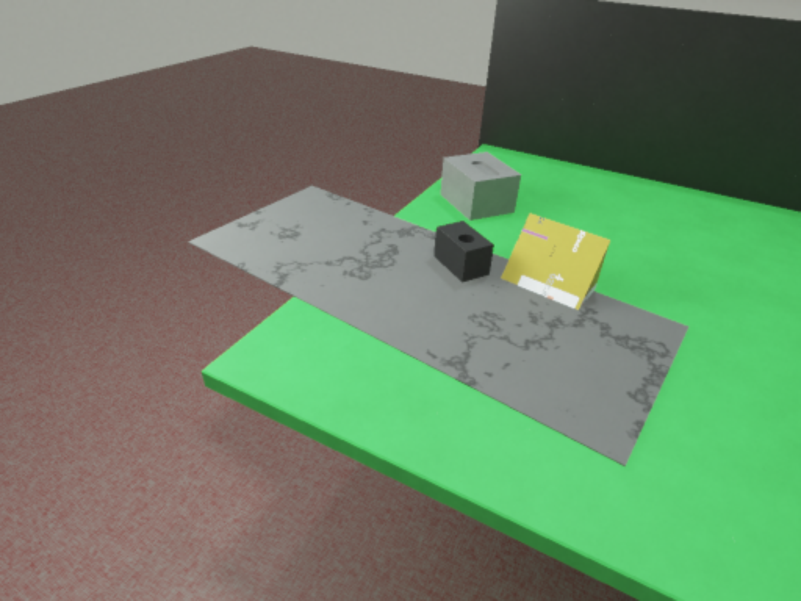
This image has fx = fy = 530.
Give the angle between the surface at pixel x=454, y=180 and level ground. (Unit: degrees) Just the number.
90
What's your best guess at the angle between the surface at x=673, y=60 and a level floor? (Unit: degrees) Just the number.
90
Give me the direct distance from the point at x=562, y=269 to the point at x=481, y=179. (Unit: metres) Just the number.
0.24
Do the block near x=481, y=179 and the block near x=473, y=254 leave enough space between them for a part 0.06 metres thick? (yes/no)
yes
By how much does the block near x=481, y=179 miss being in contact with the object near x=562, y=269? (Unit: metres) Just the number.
0.15
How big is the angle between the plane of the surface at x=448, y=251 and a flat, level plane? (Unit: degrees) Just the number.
90
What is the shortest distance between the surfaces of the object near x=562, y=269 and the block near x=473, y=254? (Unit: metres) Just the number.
0.02
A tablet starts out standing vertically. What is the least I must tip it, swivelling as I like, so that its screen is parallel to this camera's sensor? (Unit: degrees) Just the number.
36
